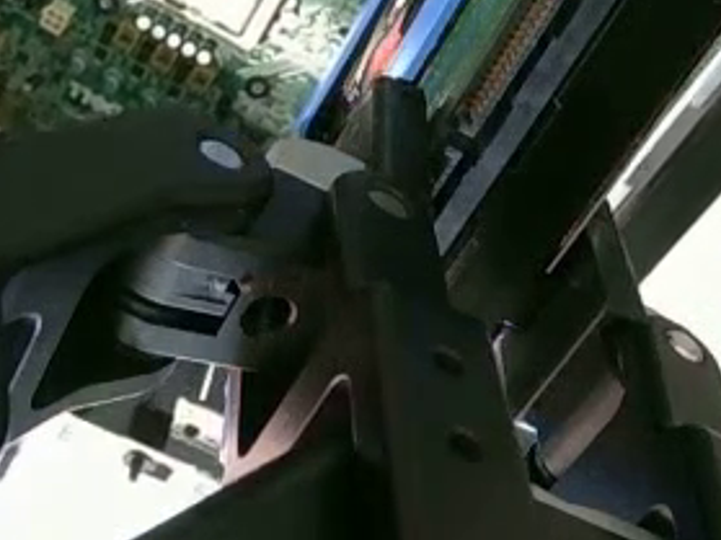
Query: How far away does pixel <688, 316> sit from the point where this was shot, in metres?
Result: approx. 0.532m
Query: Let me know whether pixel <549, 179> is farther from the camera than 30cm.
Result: nope
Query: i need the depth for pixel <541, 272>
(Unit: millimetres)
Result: approx. 136mm
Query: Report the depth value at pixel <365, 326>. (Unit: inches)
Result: approx. 3.6in
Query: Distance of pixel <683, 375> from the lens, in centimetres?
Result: approx. 11.5cm
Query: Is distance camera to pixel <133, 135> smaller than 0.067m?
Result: nope
